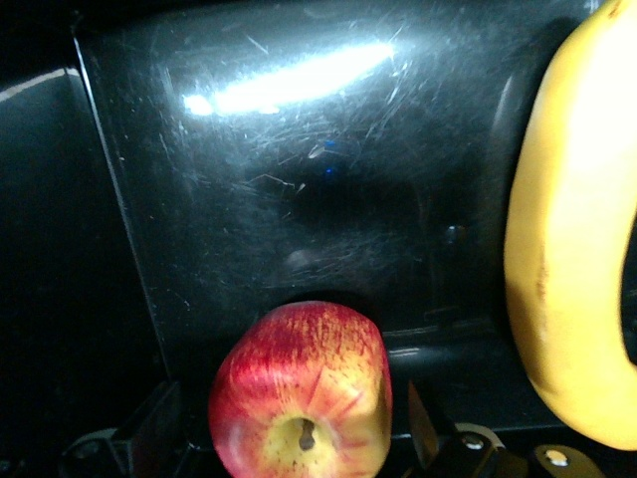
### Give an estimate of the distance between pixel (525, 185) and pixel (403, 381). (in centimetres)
11.0

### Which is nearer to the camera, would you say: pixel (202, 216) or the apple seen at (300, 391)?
apple seen at (300, 391)

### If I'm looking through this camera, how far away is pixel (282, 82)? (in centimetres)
15.8

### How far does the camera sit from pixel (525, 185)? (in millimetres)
146

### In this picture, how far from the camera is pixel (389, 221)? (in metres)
0.172

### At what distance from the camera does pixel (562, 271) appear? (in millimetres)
136

